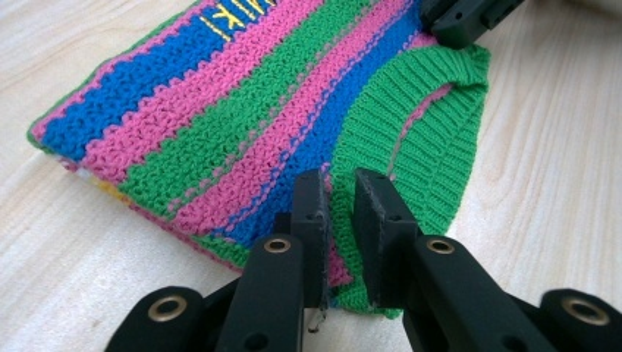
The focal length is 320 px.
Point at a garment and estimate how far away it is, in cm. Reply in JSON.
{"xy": [266, 91], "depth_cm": 10.5}
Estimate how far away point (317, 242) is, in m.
0.071
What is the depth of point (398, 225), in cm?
7.1
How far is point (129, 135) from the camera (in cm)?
8.8
